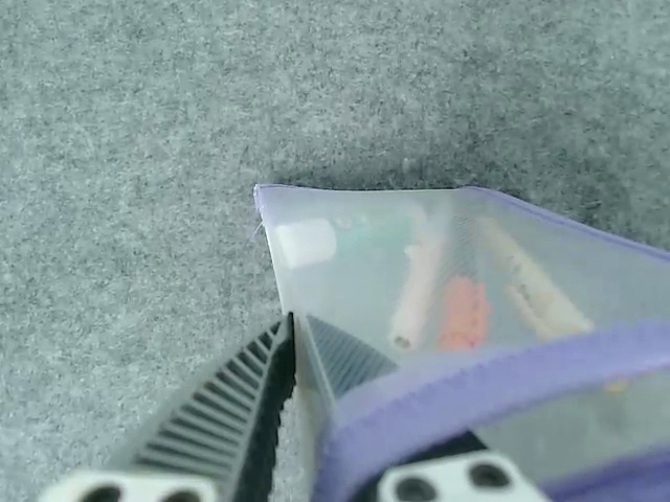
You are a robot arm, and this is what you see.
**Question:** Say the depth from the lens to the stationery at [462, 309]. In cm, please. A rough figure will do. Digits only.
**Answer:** 19

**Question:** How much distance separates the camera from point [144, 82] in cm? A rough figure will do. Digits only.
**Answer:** 29

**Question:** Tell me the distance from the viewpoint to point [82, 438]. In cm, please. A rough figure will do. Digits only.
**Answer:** 28

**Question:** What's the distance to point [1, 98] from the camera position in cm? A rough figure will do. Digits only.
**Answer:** 29

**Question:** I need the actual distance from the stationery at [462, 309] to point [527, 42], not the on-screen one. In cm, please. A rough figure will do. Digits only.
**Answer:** 18

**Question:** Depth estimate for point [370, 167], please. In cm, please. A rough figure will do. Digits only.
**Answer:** 28

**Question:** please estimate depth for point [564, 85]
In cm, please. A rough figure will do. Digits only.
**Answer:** 27

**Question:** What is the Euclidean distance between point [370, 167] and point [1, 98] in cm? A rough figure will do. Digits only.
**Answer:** 23

